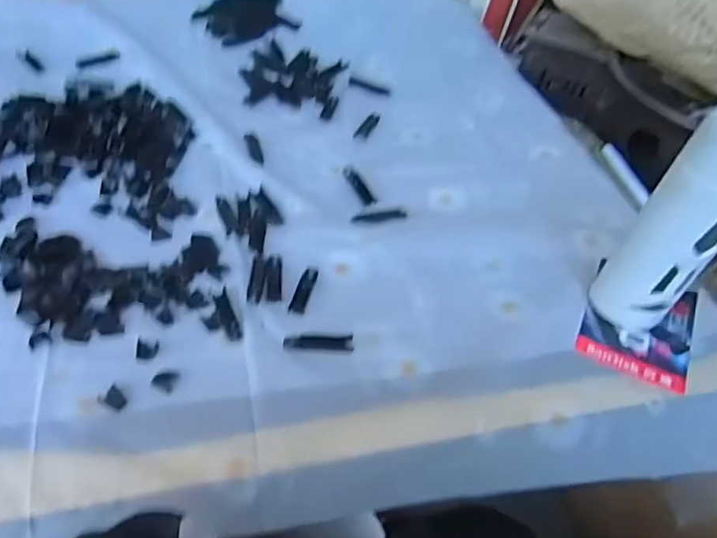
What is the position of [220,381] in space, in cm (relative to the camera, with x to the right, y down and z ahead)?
(-12.5, 10.2, 49.9)

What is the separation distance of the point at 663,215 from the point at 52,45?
826 mm

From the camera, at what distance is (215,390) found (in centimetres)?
49.3

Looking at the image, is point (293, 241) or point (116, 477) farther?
point (293, 241)

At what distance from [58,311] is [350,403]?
290 mm

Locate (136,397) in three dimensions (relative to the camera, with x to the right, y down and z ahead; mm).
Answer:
(-196, 113, 478)

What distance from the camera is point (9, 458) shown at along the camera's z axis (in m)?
0.419

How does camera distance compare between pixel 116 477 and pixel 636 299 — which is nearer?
pixel 116 477

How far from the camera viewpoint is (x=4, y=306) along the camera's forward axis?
51.4 cm

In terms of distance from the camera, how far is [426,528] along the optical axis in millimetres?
540

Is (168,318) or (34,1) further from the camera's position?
(34,1)

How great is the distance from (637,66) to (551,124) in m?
0.201

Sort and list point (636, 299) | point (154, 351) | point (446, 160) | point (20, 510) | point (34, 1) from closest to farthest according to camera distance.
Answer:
point (20, 510) → point (154, 351) → point (636, 299) → point (446, 160) → point (34, 1)

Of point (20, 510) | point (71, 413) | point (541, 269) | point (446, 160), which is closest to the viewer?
point (20, 510)

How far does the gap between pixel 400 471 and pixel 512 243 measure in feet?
0.997

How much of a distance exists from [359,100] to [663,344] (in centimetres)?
48.9

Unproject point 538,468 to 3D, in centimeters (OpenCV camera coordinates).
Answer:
(15.3, 17.5, 51.1)

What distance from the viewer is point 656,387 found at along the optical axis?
565mm

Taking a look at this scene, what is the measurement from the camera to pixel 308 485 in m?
0.464

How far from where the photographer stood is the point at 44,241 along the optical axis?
0.575m

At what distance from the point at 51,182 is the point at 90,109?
11.6cm

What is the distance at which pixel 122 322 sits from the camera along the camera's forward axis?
0.526m

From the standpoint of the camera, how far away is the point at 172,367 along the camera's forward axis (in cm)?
50.4
